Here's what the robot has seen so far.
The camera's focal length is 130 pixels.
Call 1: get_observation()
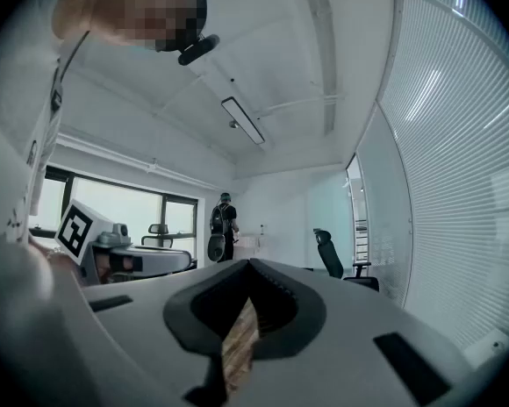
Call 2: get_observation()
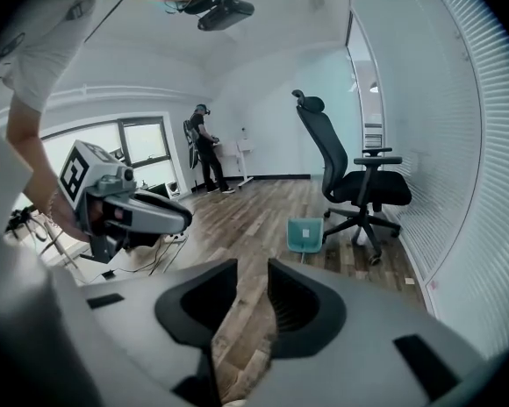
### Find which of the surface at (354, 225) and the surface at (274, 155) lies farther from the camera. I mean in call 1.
The surface at (274, 155) is further.

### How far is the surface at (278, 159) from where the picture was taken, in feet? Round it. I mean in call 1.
12 ft, roughly.

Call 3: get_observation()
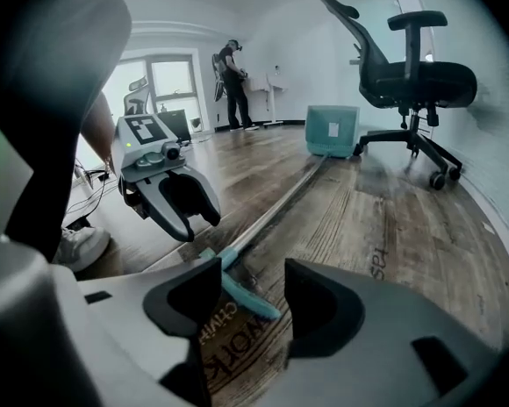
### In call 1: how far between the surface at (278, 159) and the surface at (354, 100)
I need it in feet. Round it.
Close to 8 ft.

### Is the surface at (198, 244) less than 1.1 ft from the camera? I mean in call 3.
Yes

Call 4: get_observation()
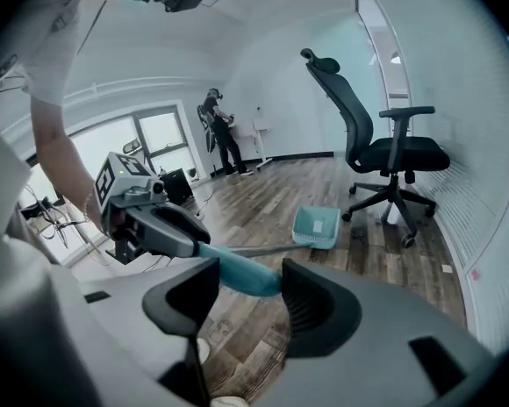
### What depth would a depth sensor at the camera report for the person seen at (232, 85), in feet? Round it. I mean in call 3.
Its depth is about 6 ft.

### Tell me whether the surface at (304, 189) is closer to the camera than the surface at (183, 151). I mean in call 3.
Yes

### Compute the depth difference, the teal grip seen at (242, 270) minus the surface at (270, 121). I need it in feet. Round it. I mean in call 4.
Something like -7 ft.

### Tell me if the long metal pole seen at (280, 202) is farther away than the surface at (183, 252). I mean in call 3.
Yes

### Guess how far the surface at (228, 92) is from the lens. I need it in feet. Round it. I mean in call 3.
Depth: 6 ft.

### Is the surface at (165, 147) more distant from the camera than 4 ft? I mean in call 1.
Yes

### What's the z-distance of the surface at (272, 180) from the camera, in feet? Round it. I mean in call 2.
It's 9 ft away.

